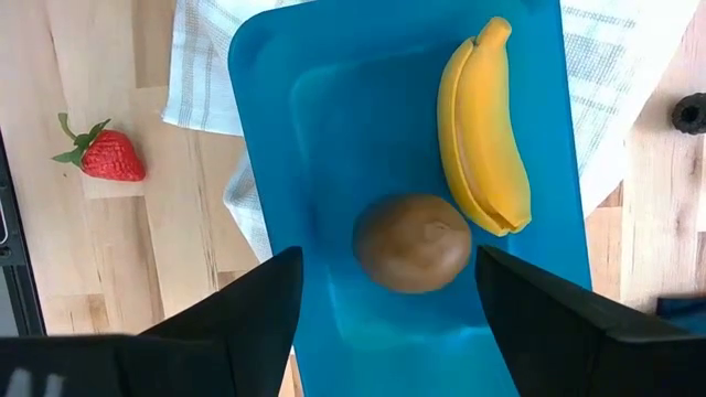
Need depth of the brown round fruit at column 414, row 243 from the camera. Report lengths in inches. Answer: Around 5.9 inches.
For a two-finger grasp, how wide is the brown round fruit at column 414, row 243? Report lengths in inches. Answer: Around 2.0 inches.
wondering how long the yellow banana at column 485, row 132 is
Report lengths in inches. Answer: Around 3.6 inches.
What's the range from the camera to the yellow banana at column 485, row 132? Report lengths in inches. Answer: Around 6.6 inches.
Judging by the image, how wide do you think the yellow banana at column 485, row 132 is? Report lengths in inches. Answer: Around 1.4 inches.
